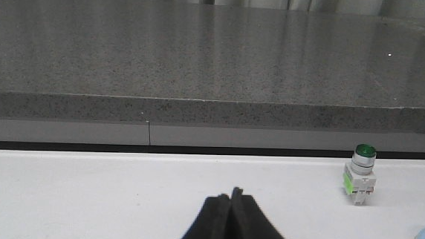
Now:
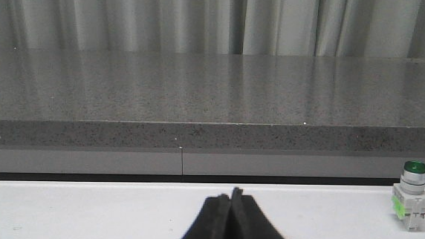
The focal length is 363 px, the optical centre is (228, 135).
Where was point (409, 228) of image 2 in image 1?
[355, 203]
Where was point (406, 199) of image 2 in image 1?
[354, 179]
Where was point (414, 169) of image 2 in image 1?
[364, 153]
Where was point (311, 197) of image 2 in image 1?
[271, 170]
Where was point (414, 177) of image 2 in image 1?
[364, 160]
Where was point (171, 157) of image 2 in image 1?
[138, 129]
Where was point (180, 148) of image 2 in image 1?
[147, 121]
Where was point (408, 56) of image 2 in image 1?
[380, 11]
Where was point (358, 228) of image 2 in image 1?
[310, 203]
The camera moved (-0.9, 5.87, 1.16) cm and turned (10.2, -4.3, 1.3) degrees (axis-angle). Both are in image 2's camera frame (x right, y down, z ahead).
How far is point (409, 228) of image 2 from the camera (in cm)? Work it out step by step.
In image 1: (355, 203)
Lens distortion: small
Without the rotation = (355, 203) rotated by (-10.2, 4.3, -1.3) degrees = (397, 273)
Disparity in y = 273 - 228 = 45 px
Pixels from centre = 273 - 135 = 138 px
Depth = (focal length * move down - pixels from centre * move ahead) / disparity = (363 * 5.87 - 138 * 1.16) / 45 = (2130.81 - 160.08) / 45 = 1970.73 / 45 = 43.8 cm
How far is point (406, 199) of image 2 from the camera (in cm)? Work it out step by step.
In image 1: (354, 179)
Lens distortion: small
Without the rotation = (354, 179) rotated by (-10.2, 4.3, -1.3) degrees = (393, 246)
Disparity in y = 246 - 199 = 47 px
Pixels from centre = 246 - 135 = 111 px
Depth = (focal length * move down - pixels from centre * move ahead) / disparity = (363 * 5.87 - 111 * 1.16) / 47 = (2130.81 - 128.76) / 47 = 2002.05 / 47 = 42.6 cm
